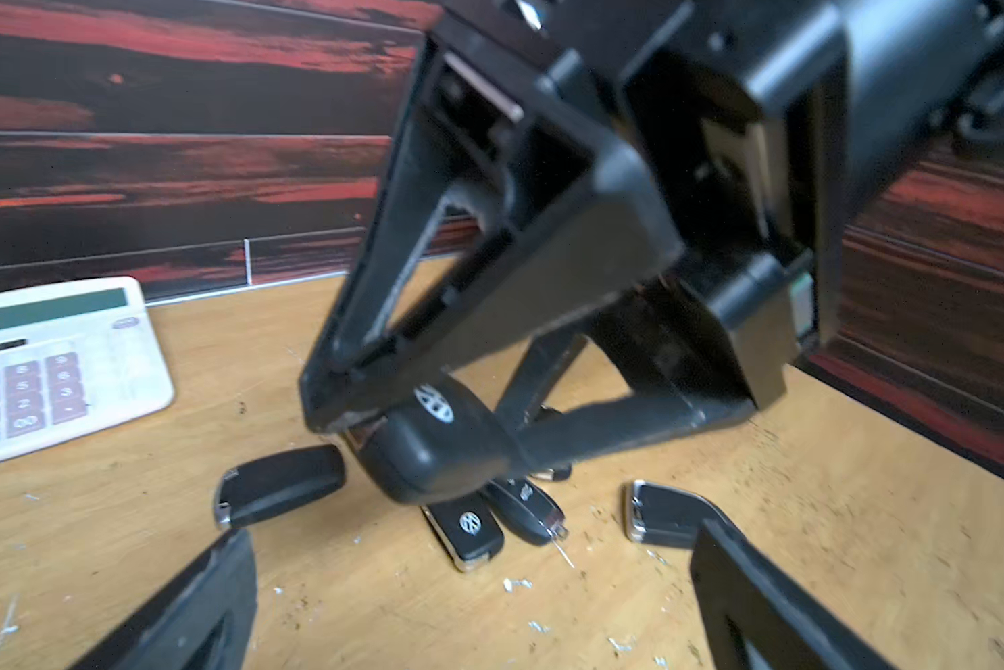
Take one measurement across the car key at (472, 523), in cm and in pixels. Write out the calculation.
True span ≈ 3.4 cm
Opposite edges: (441, 541), (491, 513)
Span in pixels = √((491 − 441)² + (541 − 513)²) = 57 px
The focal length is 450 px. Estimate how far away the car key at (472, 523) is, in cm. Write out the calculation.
Distance from the camera = focal length × true span ÷ span in pixels = 450 × 3.4 ÷ 57 = 26.8 cm
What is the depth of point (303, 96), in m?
0.492
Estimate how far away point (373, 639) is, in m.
0.230
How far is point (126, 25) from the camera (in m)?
0.385
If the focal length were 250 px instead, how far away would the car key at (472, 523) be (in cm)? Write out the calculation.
Distance from the camera = focal length × true span ÷ span in pixels = 250 × 3.4 ÷ 57 = 14.9 cm
